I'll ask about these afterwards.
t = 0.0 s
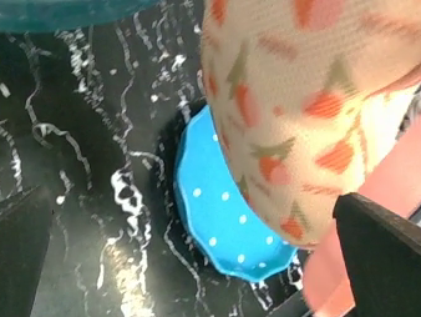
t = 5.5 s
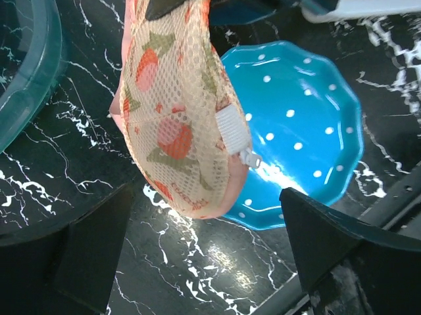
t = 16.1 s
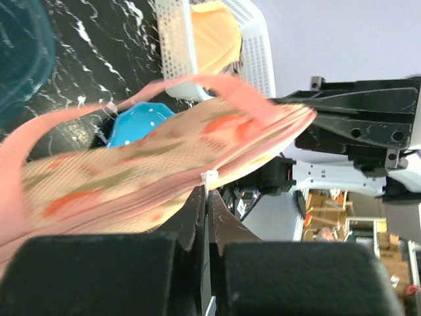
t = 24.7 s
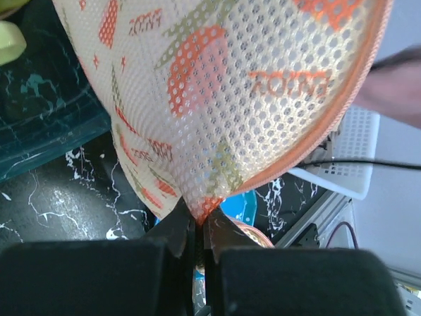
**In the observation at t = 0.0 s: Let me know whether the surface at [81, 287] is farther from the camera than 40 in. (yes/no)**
No

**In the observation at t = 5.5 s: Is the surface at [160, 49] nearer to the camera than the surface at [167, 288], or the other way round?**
The surface at [160, 49]

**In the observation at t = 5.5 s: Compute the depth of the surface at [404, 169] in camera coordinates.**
Roughly 12 in

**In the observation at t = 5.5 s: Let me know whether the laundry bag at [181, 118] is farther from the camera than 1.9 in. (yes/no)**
Yes

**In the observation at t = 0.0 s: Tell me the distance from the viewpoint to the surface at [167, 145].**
Roughly 18 in

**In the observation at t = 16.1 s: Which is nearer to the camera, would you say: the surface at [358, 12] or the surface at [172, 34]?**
The surface at [172, 34]

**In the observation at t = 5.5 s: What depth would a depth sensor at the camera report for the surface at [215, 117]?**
Roughly 4 in

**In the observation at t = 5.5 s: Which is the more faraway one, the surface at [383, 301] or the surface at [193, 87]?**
The surface at [193, 87]

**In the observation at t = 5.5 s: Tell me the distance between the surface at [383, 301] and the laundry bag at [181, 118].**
Roughly 4 in

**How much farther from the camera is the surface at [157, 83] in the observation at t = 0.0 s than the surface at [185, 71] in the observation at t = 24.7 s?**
14 in

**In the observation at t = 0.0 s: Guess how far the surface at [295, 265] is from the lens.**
Roughly 23 in

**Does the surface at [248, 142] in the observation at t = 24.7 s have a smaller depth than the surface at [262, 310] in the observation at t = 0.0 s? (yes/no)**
Yes

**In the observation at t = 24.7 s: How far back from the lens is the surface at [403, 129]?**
Roughly 25 in

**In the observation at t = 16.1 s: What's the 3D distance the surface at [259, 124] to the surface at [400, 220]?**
Roughly 45 in

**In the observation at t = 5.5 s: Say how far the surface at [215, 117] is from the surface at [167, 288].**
Roughly 11 in

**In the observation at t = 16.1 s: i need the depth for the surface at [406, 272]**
Roughly 129 in

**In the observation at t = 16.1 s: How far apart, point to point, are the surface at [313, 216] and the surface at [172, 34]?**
Roughly 139 in

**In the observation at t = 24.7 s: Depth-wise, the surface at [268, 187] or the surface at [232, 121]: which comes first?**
The surface at [232, 121]

